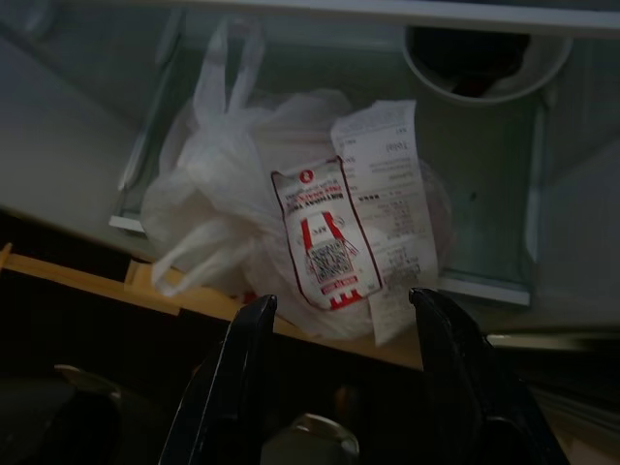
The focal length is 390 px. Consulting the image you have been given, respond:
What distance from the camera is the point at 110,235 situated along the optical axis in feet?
1.499

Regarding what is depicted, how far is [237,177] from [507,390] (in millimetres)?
195

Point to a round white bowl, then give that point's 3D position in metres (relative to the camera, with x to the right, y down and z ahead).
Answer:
[480,62], at (0.172, -0.165, 0.384)

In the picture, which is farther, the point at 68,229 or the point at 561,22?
the point at 68,229

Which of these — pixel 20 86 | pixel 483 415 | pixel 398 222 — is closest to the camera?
pixel 483 415

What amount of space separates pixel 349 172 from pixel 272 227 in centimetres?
6.4

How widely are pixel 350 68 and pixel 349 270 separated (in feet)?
0.993

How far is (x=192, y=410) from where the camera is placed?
0.069 metres

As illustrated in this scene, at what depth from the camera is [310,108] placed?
0.298 meters

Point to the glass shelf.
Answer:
(484, 184)

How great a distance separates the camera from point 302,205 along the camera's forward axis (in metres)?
0.263

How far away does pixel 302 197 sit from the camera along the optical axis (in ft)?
0.864

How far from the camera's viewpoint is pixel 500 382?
0.239 feet

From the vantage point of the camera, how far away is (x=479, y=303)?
0.382 meters

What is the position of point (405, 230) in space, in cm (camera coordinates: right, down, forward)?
(6.7, 0.1, 26.6)

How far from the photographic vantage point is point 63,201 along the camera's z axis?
38.8cm

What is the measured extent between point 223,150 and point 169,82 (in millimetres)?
307

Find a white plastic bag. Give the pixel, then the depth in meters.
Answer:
(291, 241), 0.261 meters

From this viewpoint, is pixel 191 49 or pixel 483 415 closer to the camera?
pixel 483 415

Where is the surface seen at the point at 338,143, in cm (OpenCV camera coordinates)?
(2.2, -6.1, 27.8)
